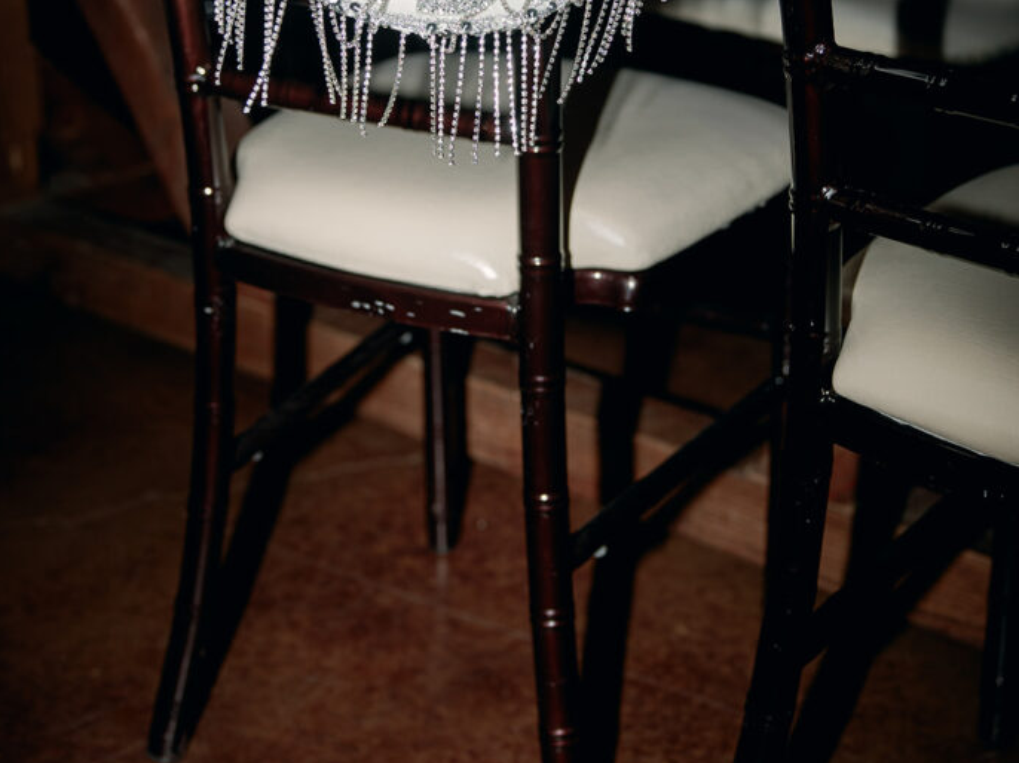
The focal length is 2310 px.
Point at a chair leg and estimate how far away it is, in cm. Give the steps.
Location: (199, 532)
Opposite edges: (176, 759), (226, 285)
Apparent size = √((226 − 176)² + (759 − 285)²) = 477 px
Real size ≈ 32.7 cm
Depth = focal length × real size / apparent size = 2310 × 32.7 / 477 = 158.4 cm
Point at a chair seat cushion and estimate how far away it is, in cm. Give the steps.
Location: (473, 207)
Opposite edges: (226, 221), (788, 162)
Apparent size = √((788 − 226)² + (221 − 162)²) = 565 px
Real size ≈ 36.0 cm
Depth = focal length × real size / apparent size = 2310 × 36.0 / 565 = 147.2 cm
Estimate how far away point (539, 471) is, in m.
1.427
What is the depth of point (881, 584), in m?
1.357
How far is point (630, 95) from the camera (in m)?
1.565
